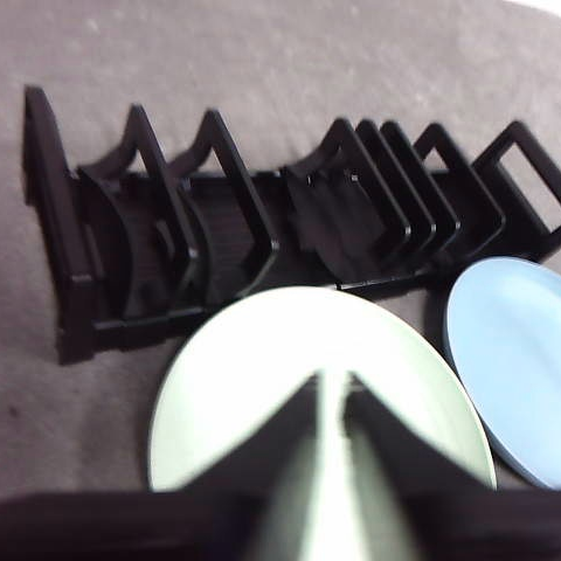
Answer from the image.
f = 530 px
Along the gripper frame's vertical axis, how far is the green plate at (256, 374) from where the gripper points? Go 9.3 centimetres down.
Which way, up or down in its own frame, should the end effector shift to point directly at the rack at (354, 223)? Move down.
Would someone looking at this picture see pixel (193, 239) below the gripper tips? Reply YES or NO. NO.
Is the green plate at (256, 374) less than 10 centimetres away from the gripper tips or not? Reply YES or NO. NO.
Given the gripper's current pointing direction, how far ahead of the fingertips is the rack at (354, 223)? The rack at (354, 223): 26.7 centimetres.
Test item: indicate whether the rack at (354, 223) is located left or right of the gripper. The rack at (354, 223)? right.
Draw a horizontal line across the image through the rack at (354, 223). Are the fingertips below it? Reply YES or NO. YES.
